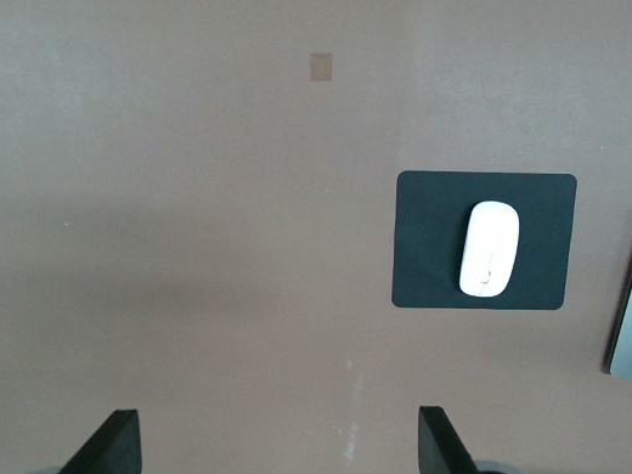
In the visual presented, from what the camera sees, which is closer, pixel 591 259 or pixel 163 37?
pixel 163 37

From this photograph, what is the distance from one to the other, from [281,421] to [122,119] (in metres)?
0.41

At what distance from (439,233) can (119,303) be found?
15.46 inches

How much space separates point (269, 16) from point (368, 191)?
0.22 m

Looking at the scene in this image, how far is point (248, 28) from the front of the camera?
0.52m

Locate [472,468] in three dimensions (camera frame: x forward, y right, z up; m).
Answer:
(0.113, 0.038, -0.056)

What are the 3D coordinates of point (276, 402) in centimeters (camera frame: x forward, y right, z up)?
(59.1, -5.0, -20.9)

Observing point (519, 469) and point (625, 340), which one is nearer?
point (625, 340)

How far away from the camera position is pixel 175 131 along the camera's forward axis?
0.53 metres

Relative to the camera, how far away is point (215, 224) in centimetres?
55.2

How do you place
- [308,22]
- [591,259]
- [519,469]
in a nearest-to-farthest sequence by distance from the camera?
[308,22] < [591,259] < [519,469]

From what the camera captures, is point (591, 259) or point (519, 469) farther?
point (519, 469)

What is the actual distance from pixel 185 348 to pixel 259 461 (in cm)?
17.9

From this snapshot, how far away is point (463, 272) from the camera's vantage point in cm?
54.6

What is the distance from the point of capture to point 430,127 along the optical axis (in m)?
0.53

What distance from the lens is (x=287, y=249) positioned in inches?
21.93

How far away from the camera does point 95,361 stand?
0.58 meters

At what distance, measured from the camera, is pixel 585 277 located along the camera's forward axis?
56.2cm

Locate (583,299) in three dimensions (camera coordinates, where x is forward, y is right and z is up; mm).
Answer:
(567, 323, -75)

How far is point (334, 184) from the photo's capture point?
544 mm

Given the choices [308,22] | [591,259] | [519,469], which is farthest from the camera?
[519,469]

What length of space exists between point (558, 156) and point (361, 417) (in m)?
0.39

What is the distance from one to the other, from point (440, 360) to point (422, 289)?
0.308 feet
